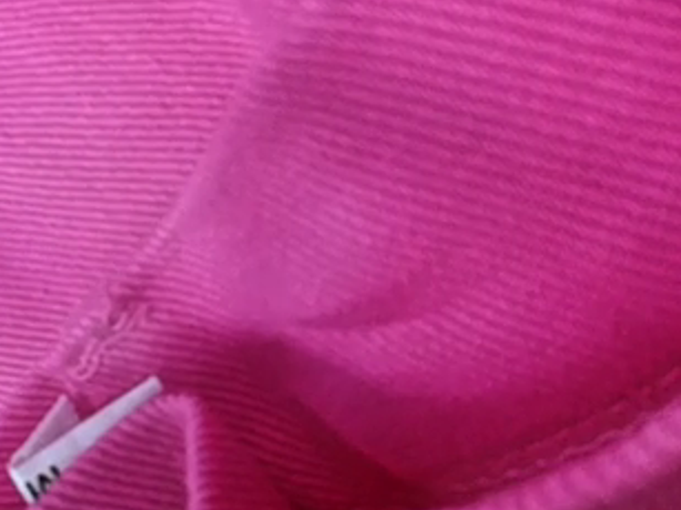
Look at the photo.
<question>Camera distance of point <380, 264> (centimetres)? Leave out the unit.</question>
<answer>7.2</answer>
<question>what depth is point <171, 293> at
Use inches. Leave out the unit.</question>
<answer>3.2</answer>
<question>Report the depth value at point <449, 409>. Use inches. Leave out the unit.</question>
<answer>2.9</answer>
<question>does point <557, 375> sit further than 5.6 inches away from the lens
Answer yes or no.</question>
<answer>no</answer>
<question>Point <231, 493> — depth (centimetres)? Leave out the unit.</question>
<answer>7.4</answer>
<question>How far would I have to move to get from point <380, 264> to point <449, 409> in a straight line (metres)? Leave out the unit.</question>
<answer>0.016</answer>
